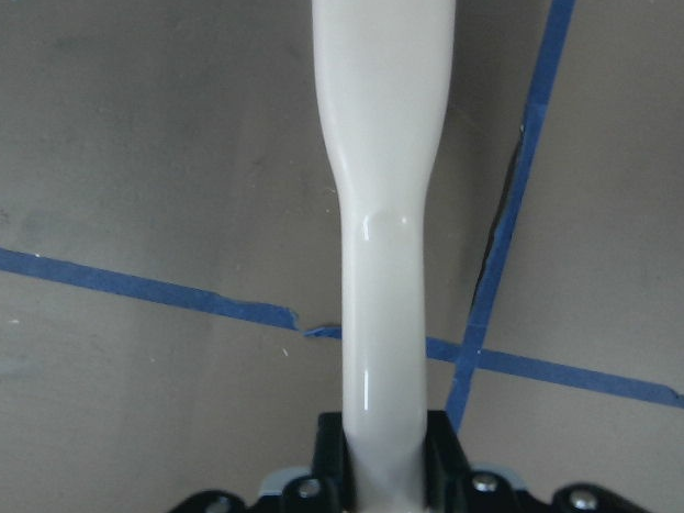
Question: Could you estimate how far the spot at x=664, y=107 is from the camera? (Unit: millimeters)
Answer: 223 millimeters.

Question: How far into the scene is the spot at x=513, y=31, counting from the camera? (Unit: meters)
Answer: 0.214 meters.

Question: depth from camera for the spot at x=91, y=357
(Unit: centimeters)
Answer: 23.6 centimeters.

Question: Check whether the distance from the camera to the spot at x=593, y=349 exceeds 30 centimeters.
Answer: Nope.

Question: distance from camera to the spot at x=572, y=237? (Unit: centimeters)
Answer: 23.3 centimeters.

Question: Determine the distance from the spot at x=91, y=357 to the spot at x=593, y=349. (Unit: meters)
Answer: 0.237 meters.

